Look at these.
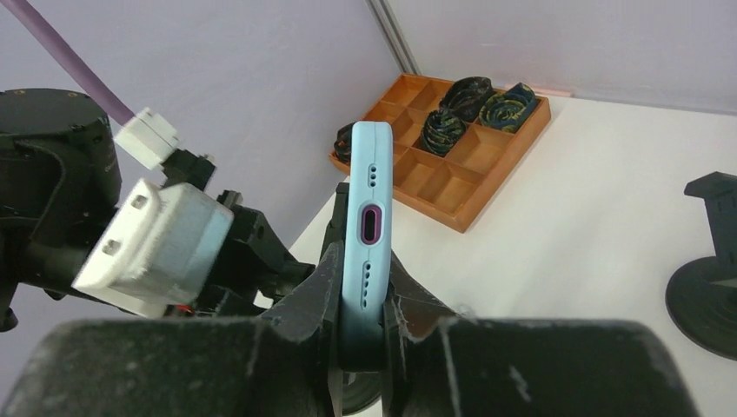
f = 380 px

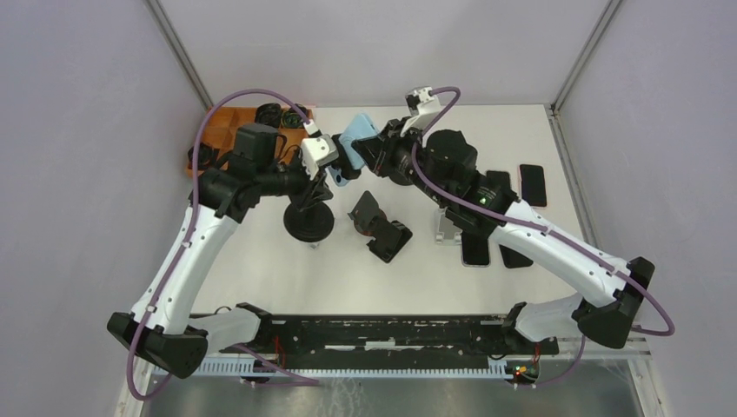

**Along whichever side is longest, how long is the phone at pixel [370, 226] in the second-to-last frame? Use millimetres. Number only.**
69

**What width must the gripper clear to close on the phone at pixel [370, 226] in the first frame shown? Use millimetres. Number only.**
12

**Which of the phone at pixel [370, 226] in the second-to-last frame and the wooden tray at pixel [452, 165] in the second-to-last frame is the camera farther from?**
wooden tray

